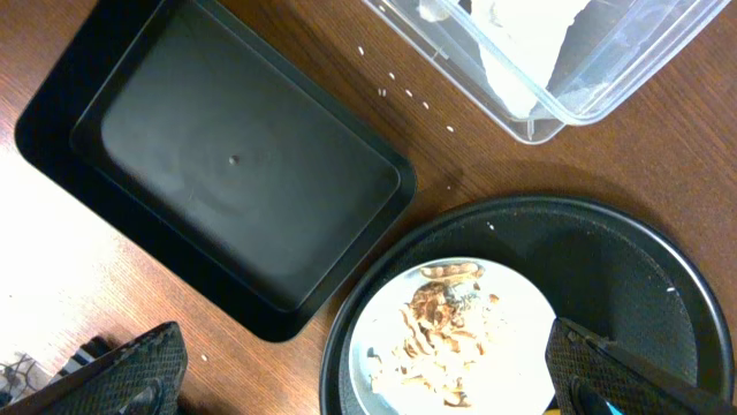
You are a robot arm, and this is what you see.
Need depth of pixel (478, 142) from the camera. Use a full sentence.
Measured from the camera, pixel (478, 142) is 32.3 cm away.

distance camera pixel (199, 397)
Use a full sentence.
The camera's distance to pixel (199, 397) comes out to 35.7 cm.

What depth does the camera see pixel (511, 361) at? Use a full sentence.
Seen from the camera, pixel (511, 361) lies at a depth of 34.1 cm.

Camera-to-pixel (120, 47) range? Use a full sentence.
From where the picture was taken, pixel (120, 47) is about 30.8 cm away.

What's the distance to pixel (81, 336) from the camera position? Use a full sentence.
The z-distance from the camera to pixel (81, 336) is 34.9 cm.

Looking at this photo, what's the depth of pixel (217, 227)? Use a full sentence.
Looking through the camera, pixel (217, 227) is about 33.4 cm away.

